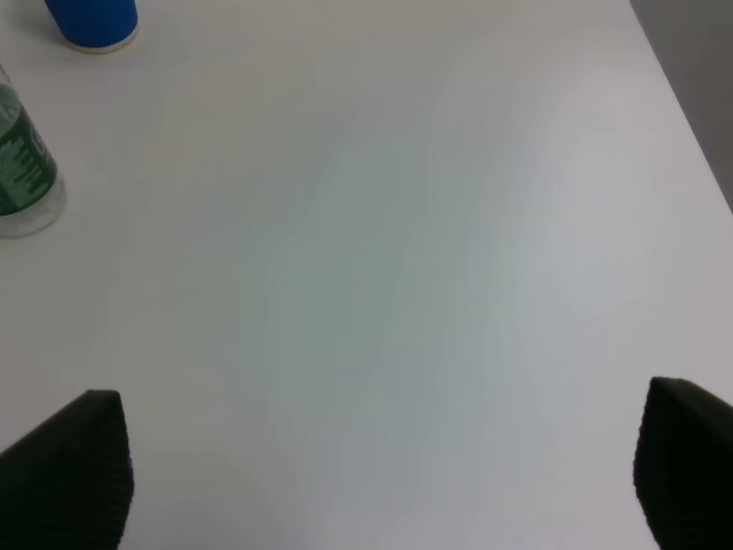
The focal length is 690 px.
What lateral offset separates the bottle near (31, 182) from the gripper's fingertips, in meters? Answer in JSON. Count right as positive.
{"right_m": -0.188}
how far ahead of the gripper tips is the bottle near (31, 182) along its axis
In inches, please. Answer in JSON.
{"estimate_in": 11.0}
